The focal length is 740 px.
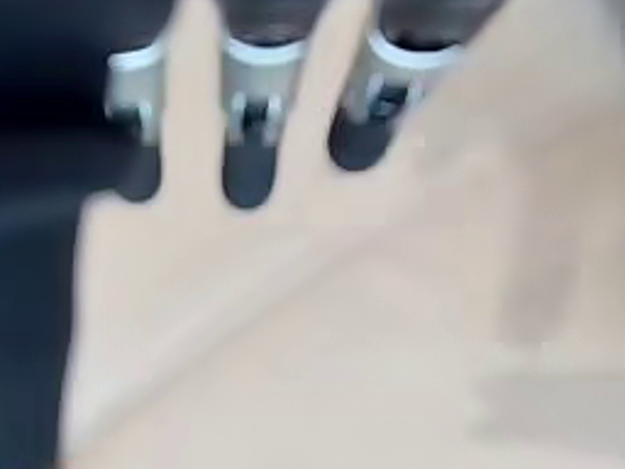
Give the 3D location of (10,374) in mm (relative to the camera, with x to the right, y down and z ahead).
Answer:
(-25, 11, 57)

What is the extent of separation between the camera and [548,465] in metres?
0.232

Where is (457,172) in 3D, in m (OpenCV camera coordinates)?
(0.045, -0.018, 0.262)

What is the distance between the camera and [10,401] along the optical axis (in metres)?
0.058

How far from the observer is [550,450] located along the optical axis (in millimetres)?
232

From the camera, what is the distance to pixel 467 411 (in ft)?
0.804

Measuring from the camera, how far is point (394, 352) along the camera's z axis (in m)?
0.260

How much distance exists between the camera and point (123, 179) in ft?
0.205

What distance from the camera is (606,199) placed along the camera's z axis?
0.250 metres

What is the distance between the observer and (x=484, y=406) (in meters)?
0.243

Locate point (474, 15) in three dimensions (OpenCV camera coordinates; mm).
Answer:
(19, -26, 105)

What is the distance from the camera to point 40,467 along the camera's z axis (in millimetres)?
61
